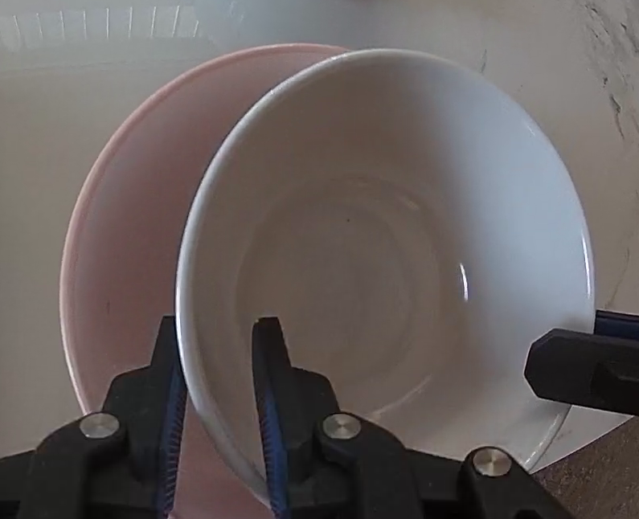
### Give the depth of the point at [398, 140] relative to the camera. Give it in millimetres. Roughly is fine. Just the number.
138

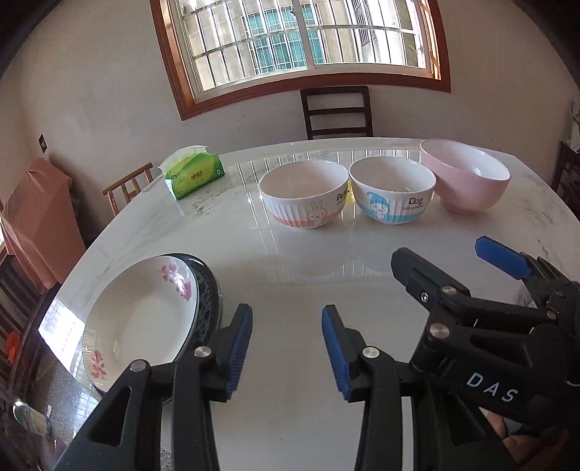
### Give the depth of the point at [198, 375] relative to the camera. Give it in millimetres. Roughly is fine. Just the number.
64

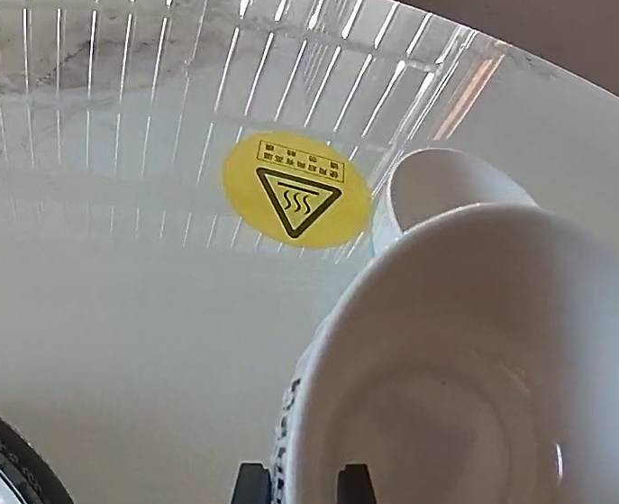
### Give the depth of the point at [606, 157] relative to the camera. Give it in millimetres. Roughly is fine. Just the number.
539

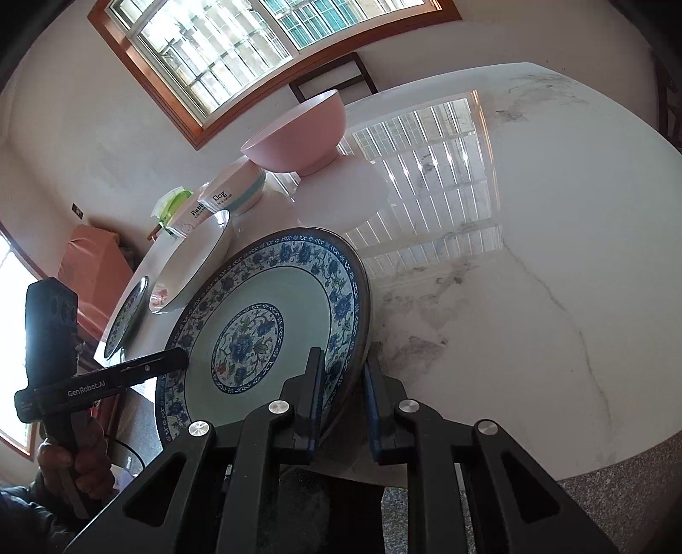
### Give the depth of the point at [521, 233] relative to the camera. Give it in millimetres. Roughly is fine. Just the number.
125

